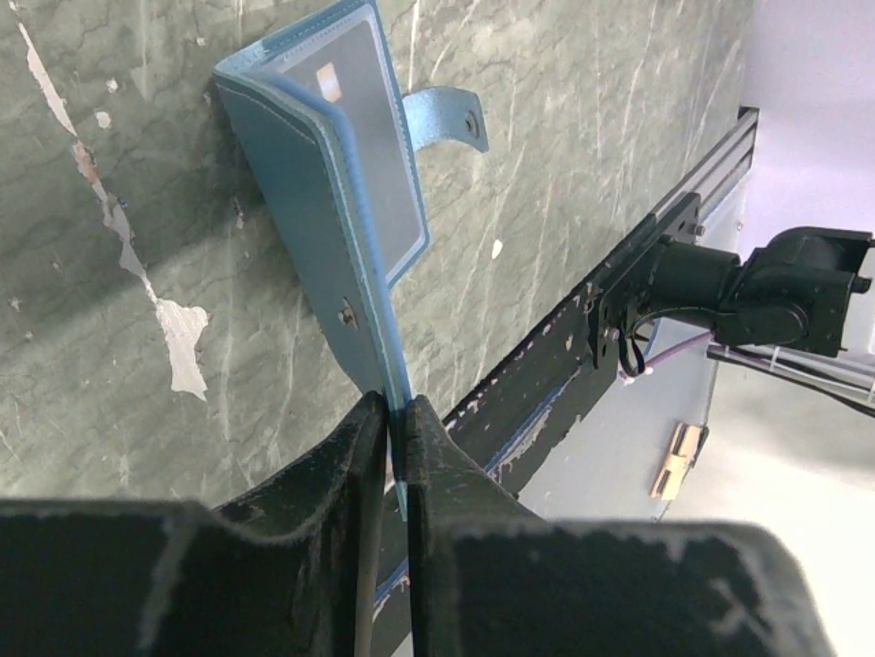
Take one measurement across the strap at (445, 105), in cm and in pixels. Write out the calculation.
Actual size ≈ 2.1 cm
Edges: (445, 86), (445, 141)
Size in the image = 141 - 86 = 55 px
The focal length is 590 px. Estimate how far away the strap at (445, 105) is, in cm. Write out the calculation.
Depth = focal length * actual size / size in the image = 590 * 2.1 / 55 = 22.5 cm
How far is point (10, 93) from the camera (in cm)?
13.5
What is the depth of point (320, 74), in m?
0.176
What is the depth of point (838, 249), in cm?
39.9
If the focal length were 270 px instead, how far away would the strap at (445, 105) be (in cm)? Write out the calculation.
Depth = focal length * actual size / size in the image = 270 * 2.1 / 55 = 10.3 cm
